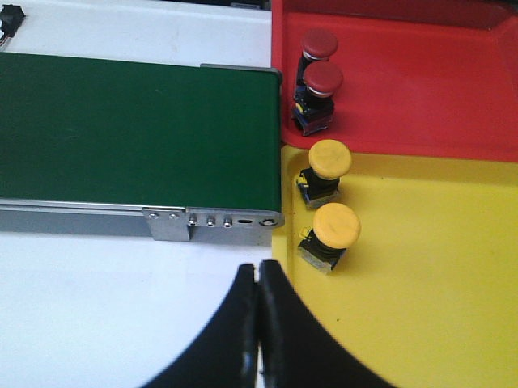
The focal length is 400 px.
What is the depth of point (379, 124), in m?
0.451
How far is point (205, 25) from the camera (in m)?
0.511
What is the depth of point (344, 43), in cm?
51.0
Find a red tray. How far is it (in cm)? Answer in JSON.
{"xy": [429, 89], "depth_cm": 48.3}
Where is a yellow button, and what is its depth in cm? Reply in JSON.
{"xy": [337, 226], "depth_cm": 30.9}
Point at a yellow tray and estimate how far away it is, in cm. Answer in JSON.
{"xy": [419, 298], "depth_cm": 36.2}
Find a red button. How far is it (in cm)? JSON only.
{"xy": [319, 42], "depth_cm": 40.1}
